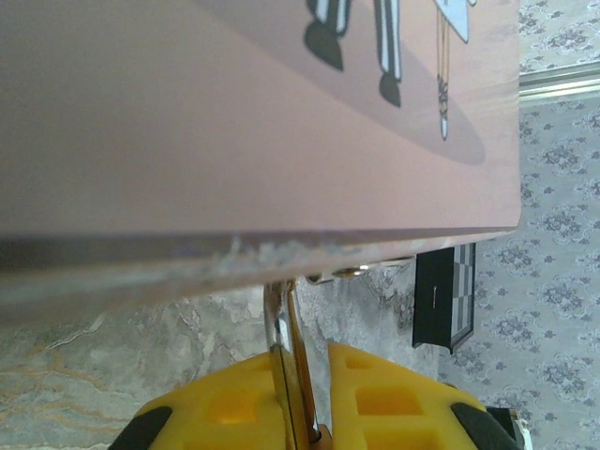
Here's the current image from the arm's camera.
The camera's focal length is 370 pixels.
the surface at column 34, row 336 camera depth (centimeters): 9
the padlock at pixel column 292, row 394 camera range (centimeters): 7
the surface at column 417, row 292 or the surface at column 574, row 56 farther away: surface at column 574, row 56
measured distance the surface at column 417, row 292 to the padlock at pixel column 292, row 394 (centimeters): 37
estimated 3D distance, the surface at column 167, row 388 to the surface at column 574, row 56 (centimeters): 74
